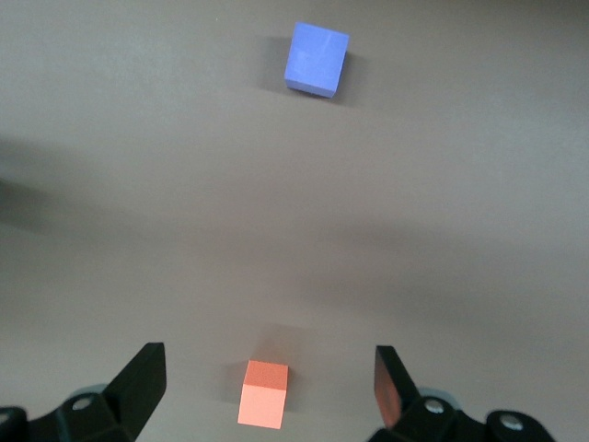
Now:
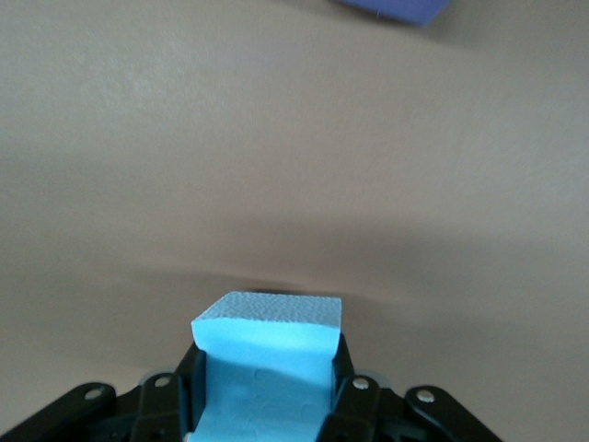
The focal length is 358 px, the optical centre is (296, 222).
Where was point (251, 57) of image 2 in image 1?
[258, 112]
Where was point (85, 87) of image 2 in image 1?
[189, 127]
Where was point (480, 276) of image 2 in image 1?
[364, 206]
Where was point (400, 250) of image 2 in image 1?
[326, 194]
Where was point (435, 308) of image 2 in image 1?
[344, 220]
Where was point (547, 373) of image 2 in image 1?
[400, 252]
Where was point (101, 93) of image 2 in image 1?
[196, 129]
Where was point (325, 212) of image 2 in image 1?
[292, 177]
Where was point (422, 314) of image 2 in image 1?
[338, 224]
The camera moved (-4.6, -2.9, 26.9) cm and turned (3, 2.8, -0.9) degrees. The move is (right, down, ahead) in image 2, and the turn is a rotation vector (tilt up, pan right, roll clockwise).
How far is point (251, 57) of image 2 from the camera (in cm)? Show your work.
Same point in image 1: (258, 112)
Lens distortion: small
Corrected for the turn = (258, 112) rotated by (-3, -2.8, 0.9) degrees = (242, 131)
Shift in y = 131 - 57 = 74 px
Pixels from centre = 131 - 222 = -91 px
Depth = (focal length * move down - pixels from centre * move ahead) / shift = (358 * (-2.9) - (-91) * 26.9) / 74 = (-1038.2 - (-2447.9)) / 74 = 1409.7 / 74 = 19.1 cm
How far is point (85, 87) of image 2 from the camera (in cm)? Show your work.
Same point in image 1: (189, 127)
Lens distortion: small
Corrected for the turn = (189, 127) rotated by (-3, -2.8, 0.9) degrees = (173, 144)
Shift in x = 173 - 85 = 88 px
Pixels from centre = 173 - 296 = -123 px
Depth = (focal length * move right - pixels from centre * move ahead) / shift = (358 * (-4.6) - (-123) * 26.9) / 88 = (-1646.8 - (-3308.7)) / 88 = 1661.9 / 88 = 18.9 cm
